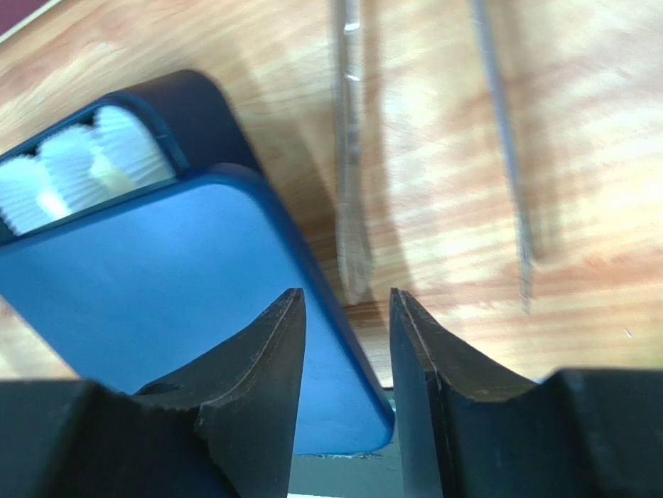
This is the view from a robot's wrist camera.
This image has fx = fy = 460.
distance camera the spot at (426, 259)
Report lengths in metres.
~0.245 metres
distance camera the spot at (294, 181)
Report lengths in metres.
~0.252 metres
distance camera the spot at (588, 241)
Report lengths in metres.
~0.209 metres
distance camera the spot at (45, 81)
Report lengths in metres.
~0.280 metres
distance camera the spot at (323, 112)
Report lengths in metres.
~0.224 metres
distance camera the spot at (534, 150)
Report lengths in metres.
~0.197 metres
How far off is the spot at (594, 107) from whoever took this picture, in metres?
~0.181 metres
